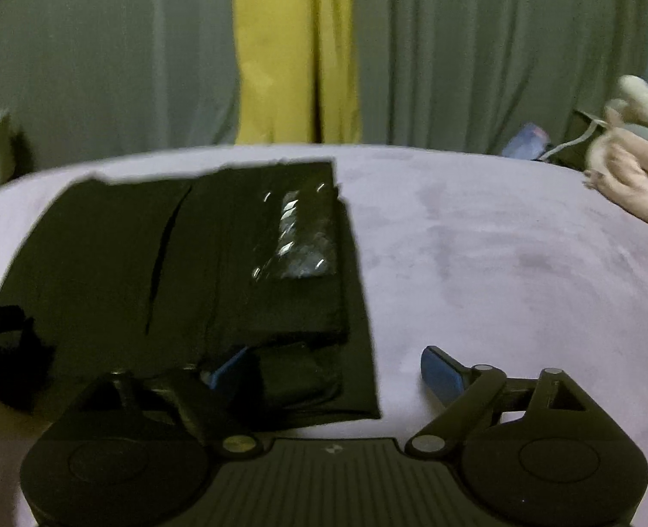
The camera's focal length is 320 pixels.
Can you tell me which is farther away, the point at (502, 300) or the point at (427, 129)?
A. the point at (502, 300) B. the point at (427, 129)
B
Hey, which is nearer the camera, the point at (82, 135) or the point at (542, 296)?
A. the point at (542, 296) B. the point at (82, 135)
A
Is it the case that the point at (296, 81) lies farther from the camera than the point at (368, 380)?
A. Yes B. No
A
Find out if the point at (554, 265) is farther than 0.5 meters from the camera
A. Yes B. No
B
